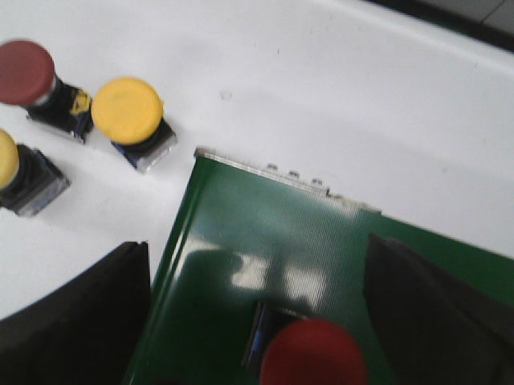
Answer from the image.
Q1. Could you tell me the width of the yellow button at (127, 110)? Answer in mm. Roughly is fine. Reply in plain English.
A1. Edge to edge, the yellow button at (127, 110) spans 38 millimetres.

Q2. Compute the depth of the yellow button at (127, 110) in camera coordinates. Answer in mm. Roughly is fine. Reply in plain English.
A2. From the viewpoint of this photo, the yellow button at (127, 110) is 225 millimetres away.

